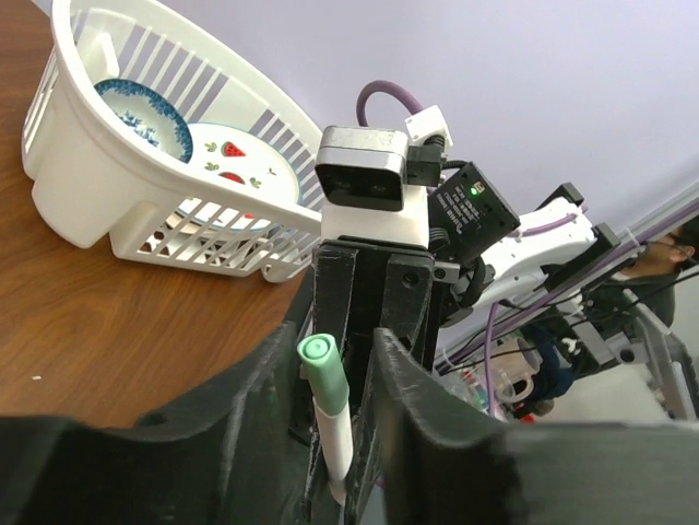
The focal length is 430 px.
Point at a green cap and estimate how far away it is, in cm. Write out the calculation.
Pixel: (319, 352)
Opposite edges: (308, 380), (343, 368)
Size in pixels = sqrt((343 - 308)^2 + (380 - 368)^2) = 37 px
Actual size ≈ 1.2 cm
Depth = focal length * actual size / size in pixels = 430 * 1.2 / 37 = 13.9 cm
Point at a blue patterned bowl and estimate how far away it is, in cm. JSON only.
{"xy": [137, 104], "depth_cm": 51.3}
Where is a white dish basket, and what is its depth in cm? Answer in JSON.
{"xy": [103, 183], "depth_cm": 36.0}
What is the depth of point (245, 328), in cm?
52.8
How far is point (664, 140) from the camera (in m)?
0.631
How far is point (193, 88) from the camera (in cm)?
62.8
